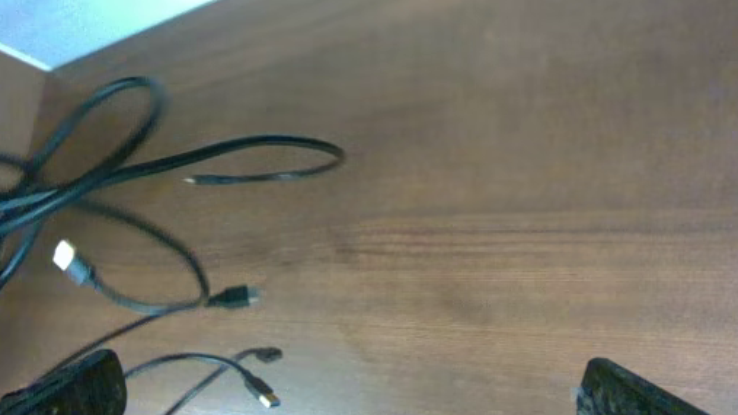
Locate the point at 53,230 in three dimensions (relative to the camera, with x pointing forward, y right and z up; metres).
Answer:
(0.791, -0.542, -0.040)

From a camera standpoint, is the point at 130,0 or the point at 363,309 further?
the point at 130,0

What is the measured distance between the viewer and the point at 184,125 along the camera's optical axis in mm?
689

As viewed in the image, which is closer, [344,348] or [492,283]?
[492,283]

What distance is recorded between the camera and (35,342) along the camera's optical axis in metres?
0.730

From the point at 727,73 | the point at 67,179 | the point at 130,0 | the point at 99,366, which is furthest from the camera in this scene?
the point at 67,179

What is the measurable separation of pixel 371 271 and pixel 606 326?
214mm

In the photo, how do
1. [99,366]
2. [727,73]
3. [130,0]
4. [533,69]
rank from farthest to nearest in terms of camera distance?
[130,0], [533,69], [727,73], [99,366]

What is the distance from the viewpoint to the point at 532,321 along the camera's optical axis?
0.397m

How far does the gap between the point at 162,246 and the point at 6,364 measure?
1.272 ft

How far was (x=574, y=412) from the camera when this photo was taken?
1.201ft

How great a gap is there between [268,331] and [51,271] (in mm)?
477

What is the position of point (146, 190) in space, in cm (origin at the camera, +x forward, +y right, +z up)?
(69.4, -33.2, 2.6)

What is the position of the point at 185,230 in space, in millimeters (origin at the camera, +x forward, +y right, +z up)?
(629, -247, -31)

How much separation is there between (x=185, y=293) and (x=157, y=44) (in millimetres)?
440

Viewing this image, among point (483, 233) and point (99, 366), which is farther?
point (483, 233)

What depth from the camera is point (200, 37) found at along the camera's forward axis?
2.386 ft

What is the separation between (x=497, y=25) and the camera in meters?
0.482

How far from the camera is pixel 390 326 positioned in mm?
456

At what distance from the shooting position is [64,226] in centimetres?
77.6

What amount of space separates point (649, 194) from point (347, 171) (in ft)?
0.948

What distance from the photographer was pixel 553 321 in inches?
15.33

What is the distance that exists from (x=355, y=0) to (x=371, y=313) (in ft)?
1.251
